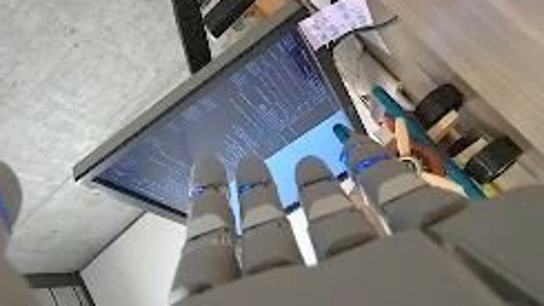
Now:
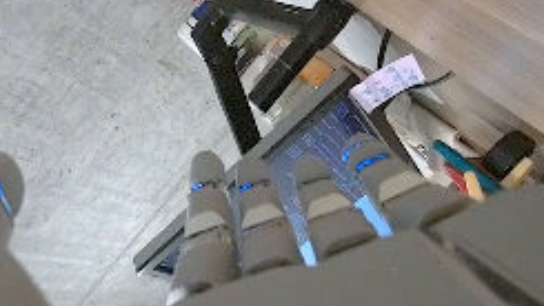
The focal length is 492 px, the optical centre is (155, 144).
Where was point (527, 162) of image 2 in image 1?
[453, 115]
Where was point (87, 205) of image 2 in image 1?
[40, 120]
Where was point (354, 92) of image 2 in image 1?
[302, 25]
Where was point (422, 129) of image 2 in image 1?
[369, 78]
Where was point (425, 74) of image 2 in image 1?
[372, 16]
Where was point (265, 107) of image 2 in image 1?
[217, 33]
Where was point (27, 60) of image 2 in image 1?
out of view
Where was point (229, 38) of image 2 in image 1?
out of view
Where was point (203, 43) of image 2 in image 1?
out of view
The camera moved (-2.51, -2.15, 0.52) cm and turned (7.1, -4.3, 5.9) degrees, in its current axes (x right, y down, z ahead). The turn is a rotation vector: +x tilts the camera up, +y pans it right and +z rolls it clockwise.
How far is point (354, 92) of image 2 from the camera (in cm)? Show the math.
Same point in image 1: (302, 25)
Lens distortion: small, but non-square pixels can throw off triangulation
Estimated depth ≈ 59.3 cm
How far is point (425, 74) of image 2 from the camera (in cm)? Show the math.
Same point in image 1: (372, 16)
Lens distortion: small, but non-square pixels can throw off triangulation
Estimated depth ≈ 61.0 cm
